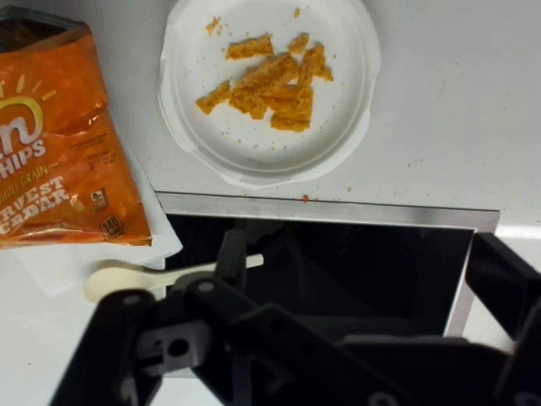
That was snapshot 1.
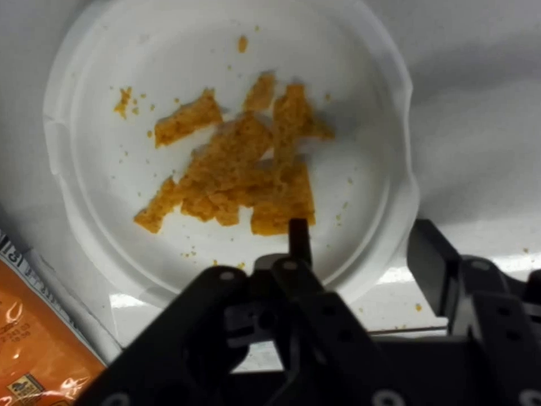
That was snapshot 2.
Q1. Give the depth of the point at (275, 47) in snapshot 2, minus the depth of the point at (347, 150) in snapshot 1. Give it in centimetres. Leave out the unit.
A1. -14.1

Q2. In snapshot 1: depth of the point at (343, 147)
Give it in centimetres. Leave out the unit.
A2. 29.3

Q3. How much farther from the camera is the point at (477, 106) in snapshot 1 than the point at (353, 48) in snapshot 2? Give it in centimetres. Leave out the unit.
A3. 15.2

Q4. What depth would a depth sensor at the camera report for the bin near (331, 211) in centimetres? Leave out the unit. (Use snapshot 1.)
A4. 32.8

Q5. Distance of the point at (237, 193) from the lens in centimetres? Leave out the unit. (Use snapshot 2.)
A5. 17.2

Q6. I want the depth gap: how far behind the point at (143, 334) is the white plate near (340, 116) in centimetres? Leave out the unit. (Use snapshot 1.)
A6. 19.9

